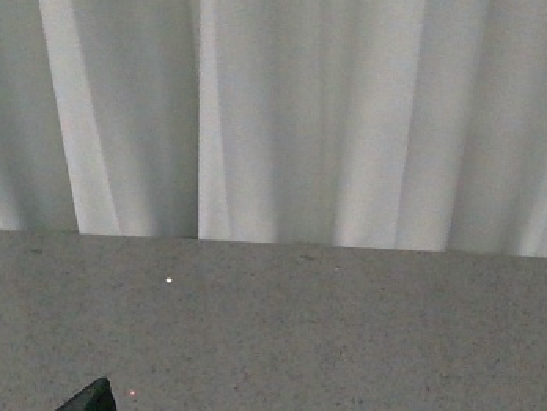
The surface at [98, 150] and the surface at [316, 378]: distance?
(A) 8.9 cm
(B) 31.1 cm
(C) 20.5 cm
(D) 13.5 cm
B
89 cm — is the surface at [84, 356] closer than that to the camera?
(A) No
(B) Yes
B
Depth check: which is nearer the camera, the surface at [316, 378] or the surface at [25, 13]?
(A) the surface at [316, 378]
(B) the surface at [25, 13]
A
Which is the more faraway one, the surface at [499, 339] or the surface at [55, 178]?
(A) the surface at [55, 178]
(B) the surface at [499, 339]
A
